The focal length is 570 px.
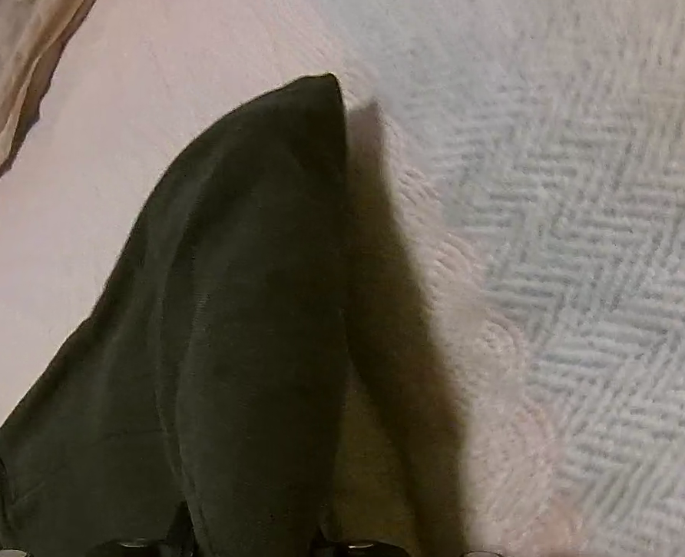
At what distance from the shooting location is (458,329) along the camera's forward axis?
0.13 metres

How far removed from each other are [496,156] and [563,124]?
18 millimetres

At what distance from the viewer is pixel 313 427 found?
0.10 metres

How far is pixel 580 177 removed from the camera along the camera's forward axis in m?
0.11

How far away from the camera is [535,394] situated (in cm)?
11.0

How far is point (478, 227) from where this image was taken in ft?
0.42

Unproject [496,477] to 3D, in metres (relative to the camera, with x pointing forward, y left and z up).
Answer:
(0.111, -0.034, -0.040)

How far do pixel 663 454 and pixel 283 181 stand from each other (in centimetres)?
9.9

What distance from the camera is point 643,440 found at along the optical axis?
0.09 m

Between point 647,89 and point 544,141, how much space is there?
1.08 inches

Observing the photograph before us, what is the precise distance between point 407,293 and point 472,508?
5.2 cm

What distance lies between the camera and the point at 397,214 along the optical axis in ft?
0.47

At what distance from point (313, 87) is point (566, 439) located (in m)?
0.10

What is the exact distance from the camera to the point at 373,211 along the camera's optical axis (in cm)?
14.1

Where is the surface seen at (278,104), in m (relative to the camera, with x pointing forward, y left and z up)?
(0.141, 0.015, 0.045)

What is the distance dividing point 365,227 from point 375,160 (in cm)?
1.9

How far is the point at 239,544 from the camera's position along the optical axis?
0.09 metres

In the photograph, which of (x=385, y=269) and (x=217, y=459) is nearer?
(x=217, y=459)

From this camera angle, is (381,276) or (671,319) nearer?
(671,319)

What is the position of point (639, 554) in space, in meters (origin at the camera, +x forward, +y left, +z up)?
(0.084, -0.057, -0.046)
